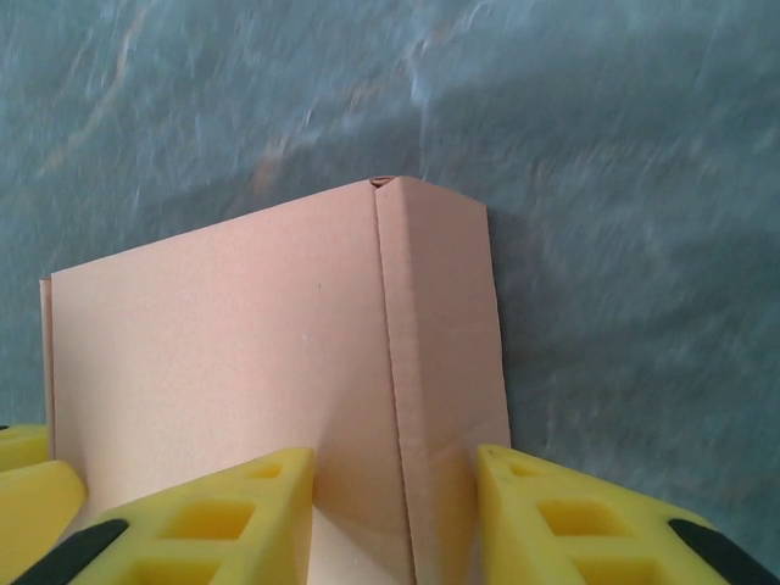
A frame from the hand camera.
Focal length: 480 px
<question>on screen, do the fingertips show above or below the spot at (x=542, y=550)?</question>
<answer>The fingertips appear above the spot at (x=542, y=550) in the 2D image.</answer>
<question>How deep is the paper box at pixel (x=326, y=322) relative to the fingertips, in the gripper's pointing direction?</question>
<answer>0.5 inches from the fingertips.</answer>
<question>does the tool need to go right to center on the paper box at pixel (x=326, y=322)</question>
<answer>no</answer>
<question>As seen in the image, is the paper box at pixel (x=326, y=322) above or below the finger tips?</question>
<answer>The paper box at pixel (x=326, y=322) appears above the finger tips in the image.</answer>
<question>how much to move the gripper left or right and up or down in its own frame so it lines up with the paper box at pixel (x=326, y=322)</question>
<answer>It's 0.5 inches to the left and 1.0 inches up in the gripper's frame.</answer>
